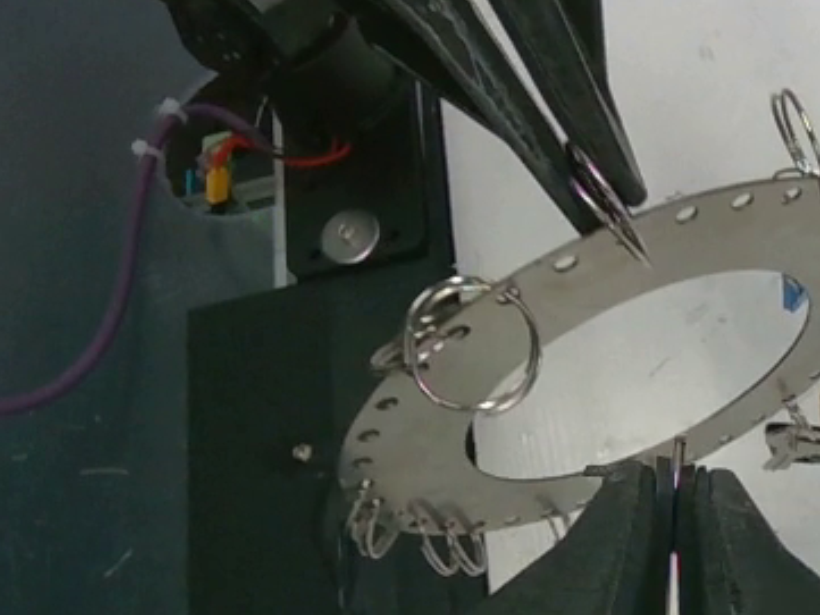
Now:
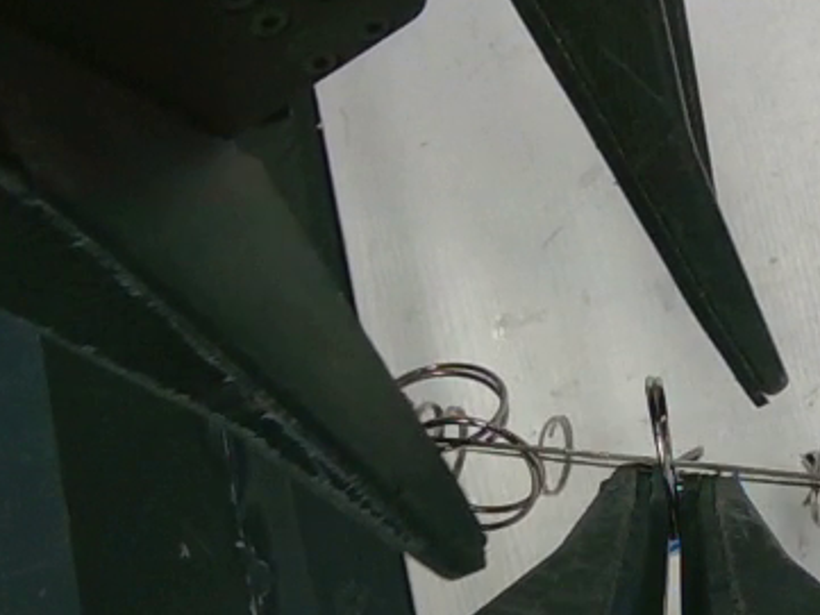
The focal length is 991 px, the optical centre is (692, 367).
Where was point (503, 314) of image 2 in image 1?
[609, 437]
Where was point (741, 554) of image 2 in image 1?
on the gripper
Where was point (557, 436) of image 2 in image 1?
hidden
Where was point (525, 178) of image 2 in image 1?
[637, 313]
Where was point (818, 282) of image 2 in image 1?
out of view
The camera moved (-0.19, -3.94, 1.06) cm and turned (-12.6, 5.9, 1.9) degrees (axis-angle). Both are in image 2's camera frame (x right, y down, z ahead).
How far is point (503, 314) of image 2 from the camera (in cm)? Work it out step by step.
Same point in image 1: (609, 437)
Lens distortion: small
Without the rotation = (609, 437) rotated by (12.6, -5.9, -1.9) degrees = (502, 222)
Shift in y = 222 - 314 = -92 px
Pixels from centre = 222 - 367 = -145 px
Depth = (focal length × move down - pixels from centre × move ahead) / shift = (991 × (-3.94) - (-145) × 1.06) / (-92) = (-3904.54 - (-153.7)) / (-92) = -3750.84 / (-92) = 40.8 cm
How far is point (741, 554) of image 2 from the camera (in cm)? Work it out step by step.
Same point in image 1: it moves with the camera, so can't triangulate
Depth by eye ≈ 10.5 cm
